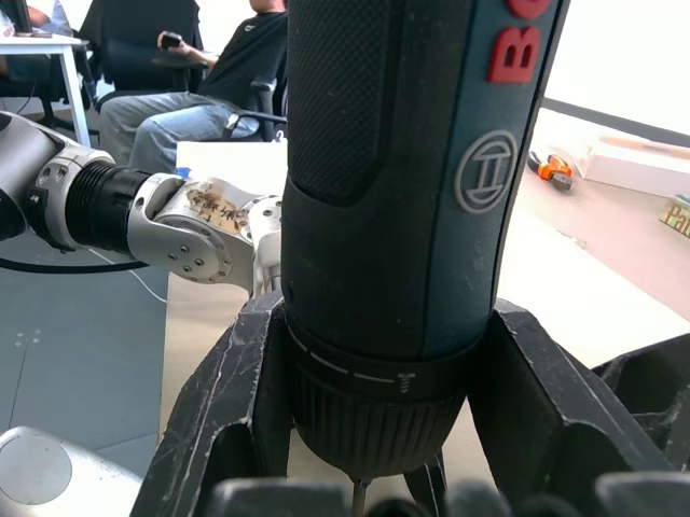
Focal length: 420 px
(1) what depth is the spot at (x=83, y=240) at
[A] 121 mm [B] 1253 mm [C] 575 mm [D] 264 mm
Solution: [D] 264 mm
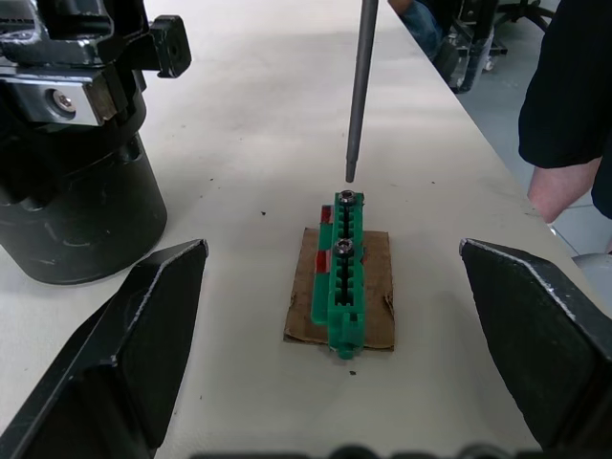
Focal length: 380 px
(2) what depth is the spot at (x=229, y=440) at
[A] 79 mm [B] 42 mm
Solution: [A] 79 mm
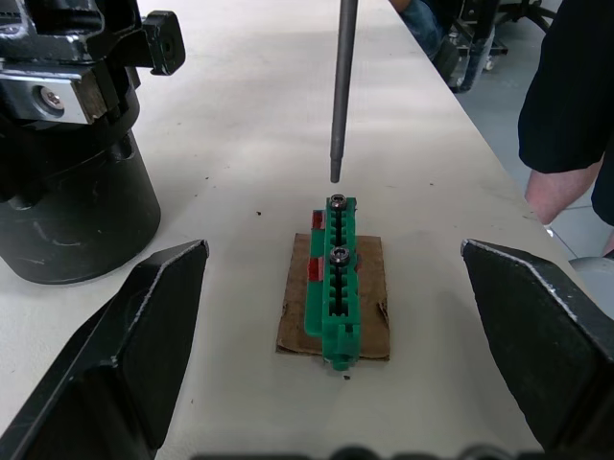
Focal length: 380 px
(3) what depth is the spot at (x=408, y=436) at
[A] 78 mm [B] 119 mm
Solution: [A] 78 mm
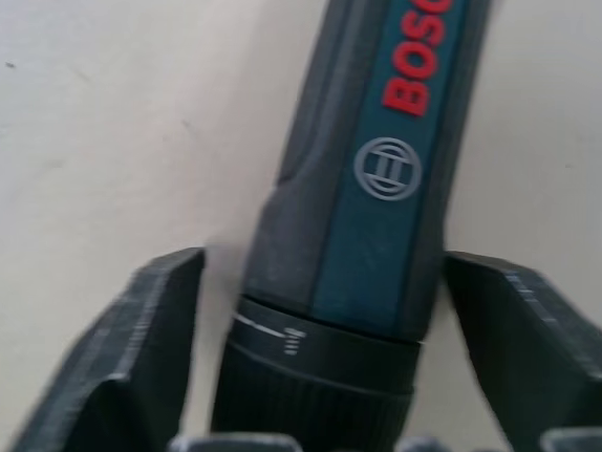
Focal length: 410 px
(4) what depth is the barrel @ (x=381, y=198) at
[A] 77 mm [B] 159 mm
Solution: [A] 77 mm
